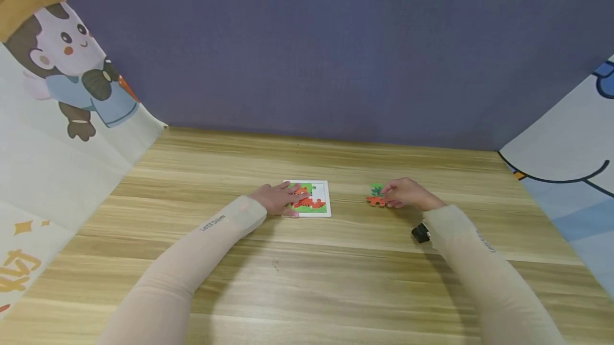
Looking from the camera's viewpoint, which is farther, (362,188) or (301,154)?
(301,154)

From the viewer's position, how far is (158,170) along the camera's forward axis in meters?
0.551

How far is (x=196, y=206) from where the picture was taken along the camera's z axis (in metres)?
0.481

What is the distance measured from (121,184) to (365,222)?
0.563 m

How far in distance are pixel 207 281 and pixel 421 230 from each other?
1.292 ft

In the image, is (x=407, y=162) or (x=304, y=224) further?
(x=407, y=162)

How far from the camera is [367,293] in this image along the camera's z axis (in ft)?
1.270

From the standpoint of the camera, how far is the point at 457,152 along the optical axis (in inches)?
25.79

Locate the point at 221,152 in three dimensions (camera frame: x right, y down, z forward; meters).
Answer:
(-0.221, -0.061, 0.600)

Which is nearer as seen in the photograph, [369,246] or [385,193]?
[369,246]

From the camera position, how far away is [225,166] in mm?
566

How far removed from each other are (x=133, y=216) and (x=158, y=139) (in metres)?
0.277

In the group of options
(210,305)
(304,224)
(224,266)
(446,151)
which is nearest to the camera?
(210,305)

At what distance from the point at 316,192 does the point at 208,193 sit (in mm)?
246

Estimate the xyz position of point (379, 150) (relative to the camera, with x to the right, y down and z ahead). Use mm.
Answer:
(214, -73, 643)

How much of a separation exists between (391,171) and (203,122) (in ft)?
1.775

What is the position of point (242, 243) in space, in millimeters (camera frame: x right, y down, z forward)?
(-123, 156, 443)

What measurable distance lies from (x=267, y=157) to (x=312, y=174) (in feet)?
0.426

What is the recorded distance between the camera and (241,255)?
0.424m

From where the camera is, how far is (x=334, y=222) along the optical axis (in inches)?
18.74

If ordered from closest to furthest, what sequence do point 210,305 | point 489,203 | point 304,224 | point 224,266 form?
1. point 210,305
2. point 224,266
3. point 304,224
4. point 489,203

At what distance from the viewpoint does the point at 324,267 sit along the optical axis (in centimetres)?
41.4

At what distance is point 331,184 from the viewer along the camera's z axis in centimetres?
55.1
